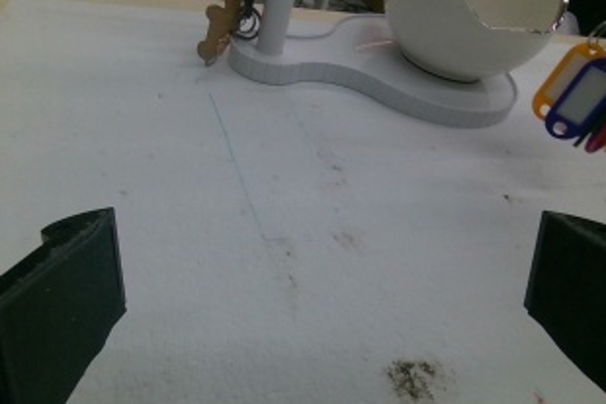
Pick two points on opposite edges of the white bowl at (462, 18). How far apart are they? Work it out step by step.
Physical size ≈ 12.5 cm
Edges: (389, 25), (560, 25)
Size in pixels = 560 - 389 = 171 px
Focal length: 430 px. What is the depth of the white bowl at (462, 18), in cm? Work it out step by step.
Distance from the camera = focal length * physical size / size in pixels = 430 * 12.5 / 171 = 31.4 cm
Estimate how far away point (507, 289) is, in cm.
21.7
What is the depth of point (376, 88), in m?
0.323
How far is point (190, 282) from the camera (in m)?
0.181
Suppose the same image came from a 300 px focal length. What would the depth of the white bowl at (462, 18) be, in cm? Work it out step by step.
Distance from the camera = focal length * physical size / size in pixels = 300 * 12.5 / 171 = 21.9 cm
